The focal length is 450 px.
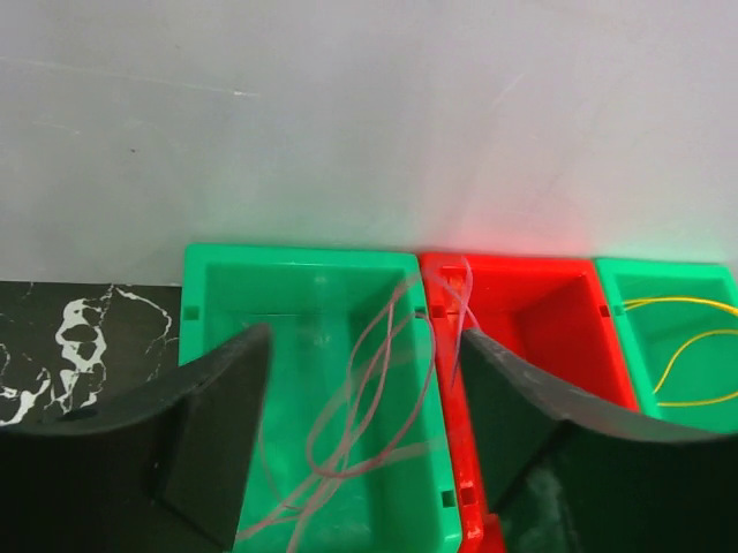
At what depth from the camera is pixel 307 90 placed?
0.460 feet

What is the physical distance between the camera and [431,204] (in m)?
0.209

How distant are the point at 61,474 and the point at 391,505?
22.5 centimetres

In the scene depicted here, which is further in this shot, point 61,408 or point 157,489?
point 61,408

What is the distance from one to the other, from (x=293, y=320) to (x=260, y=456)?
83mm

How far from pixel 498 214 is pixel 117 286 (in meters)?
0.225

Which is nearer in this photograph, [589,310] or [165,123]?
[165,123]

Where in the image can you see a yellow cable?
[680, 300]

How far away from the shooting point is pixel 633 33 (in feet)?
0.431

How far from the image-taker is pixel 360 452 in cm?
26.7

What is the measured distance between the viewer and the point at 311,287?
0.251m

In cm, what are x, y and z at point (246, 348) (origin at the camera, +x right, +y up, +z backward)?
(-3.3, -1.8, -11.9)

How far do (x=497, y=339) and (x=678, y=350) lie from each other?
14.3 centimetres

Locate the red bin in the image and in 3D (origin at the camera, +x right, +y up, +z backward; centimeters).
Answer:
[542, 311], at (11.9, -2.1, -31.2)

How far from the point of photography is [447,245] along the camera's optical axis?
0.819ft

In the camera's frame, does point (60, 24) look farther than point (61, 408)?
No

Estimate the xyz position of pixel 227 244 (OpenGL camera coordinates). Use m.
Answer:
(-0.070, 0.018, -0.219)

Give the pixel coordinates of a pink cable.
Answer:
(386,356)

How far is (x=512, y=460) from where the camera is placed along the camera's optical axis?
96 mm

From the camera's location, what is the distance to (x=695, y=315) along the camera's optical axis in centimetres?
32.5
